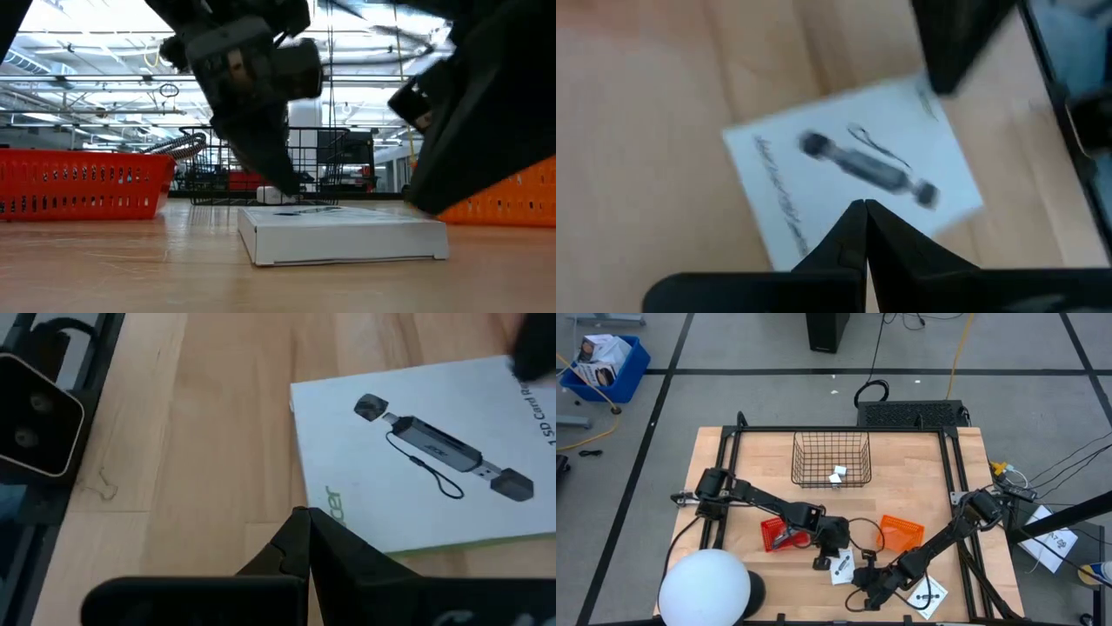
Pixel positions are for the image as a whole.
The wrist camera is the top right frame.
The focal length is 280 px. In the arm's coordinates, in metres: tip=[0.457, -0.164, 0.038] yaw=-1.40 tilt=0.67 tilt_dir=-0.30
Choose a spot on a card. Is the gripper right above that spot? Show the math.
Card: at (851, 175)
Going straight down, the gripper lands at: (834, 212)
Error right in the picture: about 0.009 m
Error up in the picture: about 0.020 m
Picture right, in the arm's axes = (cos(yaw), sin(yaw)) = (cos(-1.40), sin(-1.40)) = (0.170, -0.985)
Picture up, in the arm's axes = (-sin(yaw), cos(yaw)) = (0.985, 0.170)
Move = error right * picture right + error up * picture up = 0.009 * (0.170, -0.985) + 0.020 * (0.985, 0.170) = (0.021, -0.005) m
New position = tip + move = (0.457, -0.164) + (0.021, -0.005) = (0.478, -0.169) m
Distance to move = sqrt(0.021^2 + (-0.005)^2) = 0.022 m
Lined up (within 0.02 m)? 0.022 >= 0.02, so no
